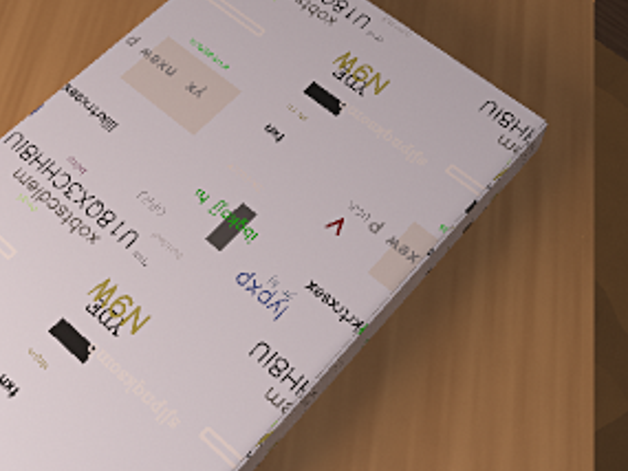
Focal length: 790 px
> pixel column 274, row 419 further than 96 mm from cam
yes
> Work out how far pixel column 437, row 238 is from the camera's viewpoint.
approximately 248 mm
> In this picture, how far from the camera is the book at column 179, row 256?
approximately 252 mm
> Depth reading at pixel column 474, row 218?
approximately 266 mm
